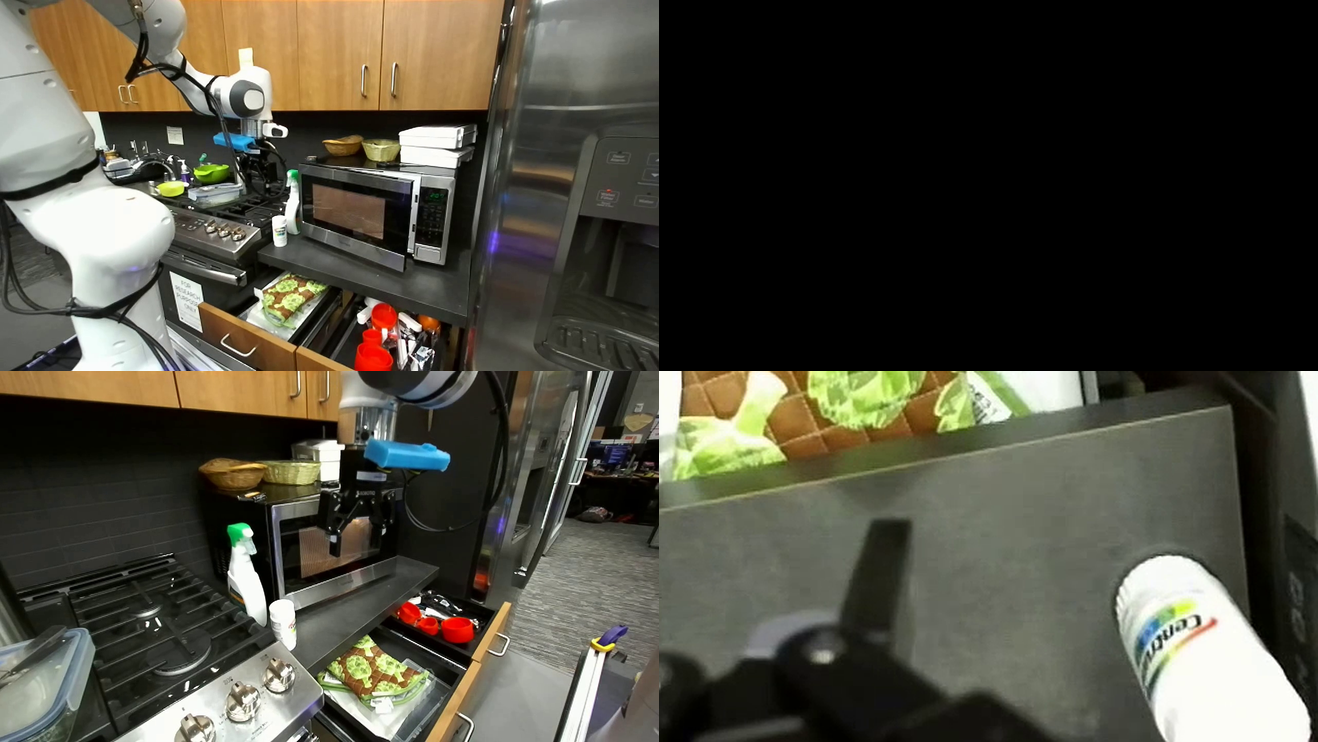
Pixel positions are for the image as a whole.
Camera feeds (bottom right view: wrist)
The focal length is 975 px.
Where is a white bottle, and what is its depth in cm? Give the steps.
Position in the image: (1214, 669)
Opposite edges: (1147, 703), (1262, 645)
Apparent span = sqrt((1262 - 1147)^2 + (703 - 645)^2) = 129 px
True span ≈ 4.9 cm
Depth = focal length * true span / apparent span = 975 * 4.9 / 129 = 37.0 cm
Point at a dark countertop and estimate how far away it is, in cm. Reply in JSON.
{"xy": [1015, 558], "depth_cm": 43.8}
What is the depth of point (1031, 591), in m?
0.445
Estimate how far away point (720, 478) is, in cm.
44.0
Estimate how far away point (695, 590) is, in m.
0.428
